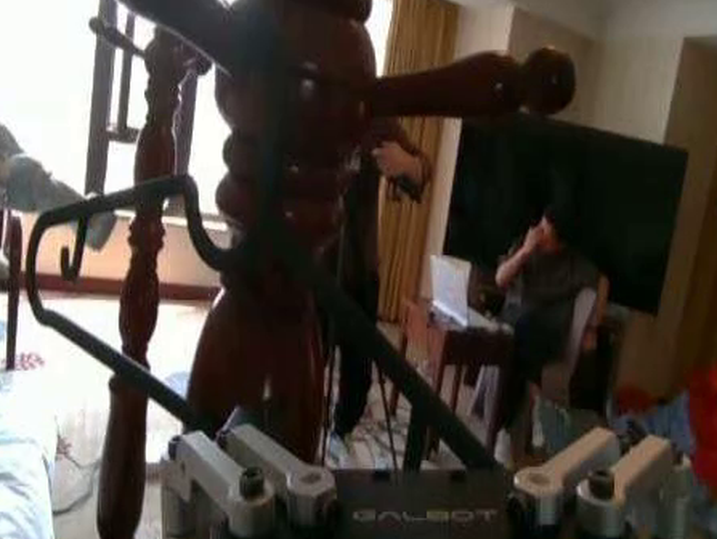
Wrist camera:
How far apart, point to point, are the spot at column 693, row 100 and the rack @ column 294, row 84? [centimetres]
Approx. 478.2 centimetres
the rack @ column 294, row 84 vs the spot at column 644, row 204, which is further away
The spot at column 644, row 204
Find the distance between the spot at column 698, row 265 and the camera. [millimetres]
Approx. 4482 millimetres
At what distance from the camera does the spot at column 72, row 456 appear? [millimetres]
Approx. 2362 millimetres
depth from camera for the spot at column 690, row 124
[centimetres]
Approx. 409.4 centimetres
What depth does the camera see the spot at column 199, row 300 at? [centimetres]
Approx. 444.1 centimetres
